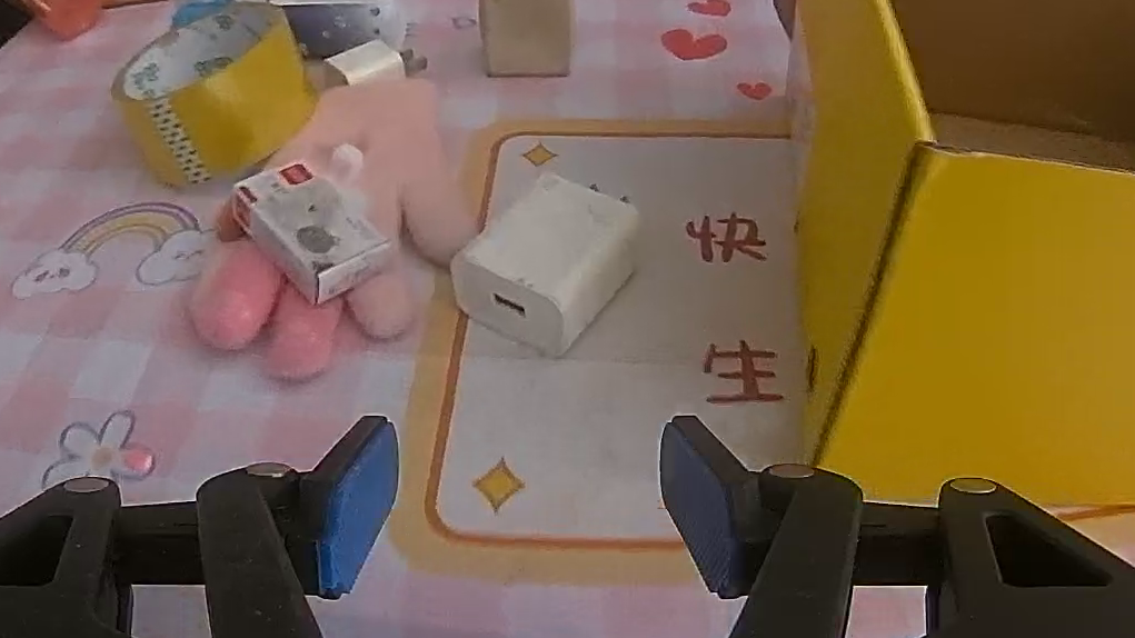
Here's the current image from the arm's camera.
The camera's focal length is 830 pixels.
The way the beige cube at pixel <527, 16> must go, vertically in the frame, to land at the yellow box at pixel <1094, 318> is down.
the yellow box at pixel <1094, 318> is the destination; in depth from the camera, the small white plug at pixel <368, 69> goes closer
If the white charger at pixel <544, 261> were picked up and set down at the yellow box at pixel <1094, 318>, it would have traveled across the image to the right.
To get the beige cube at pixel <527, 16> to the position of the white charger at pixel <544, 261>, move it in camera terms 0.4 centimeters right, 10.7 centimeters down and 11.3 centimeters back.
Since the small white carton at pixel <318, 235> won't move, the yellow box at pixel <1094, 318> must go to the left in the image to meet it.
